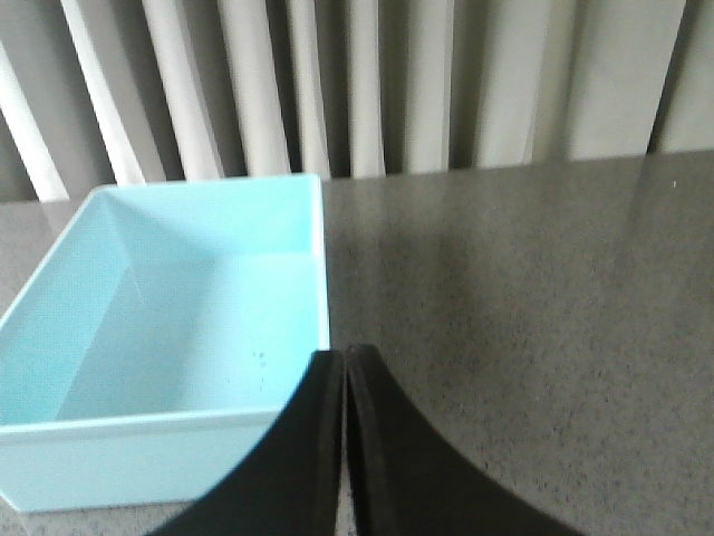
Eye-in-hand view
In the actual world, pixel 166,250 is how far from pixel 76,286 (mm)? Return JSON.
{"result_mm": 120}

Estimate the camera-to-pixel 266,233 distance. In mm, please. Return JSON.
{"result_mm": 618}

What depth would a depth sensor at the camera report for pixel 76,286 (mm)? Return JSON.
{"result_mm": 515}

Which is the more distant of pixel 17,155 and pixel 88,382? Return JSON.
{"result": "pixel 17,155"}

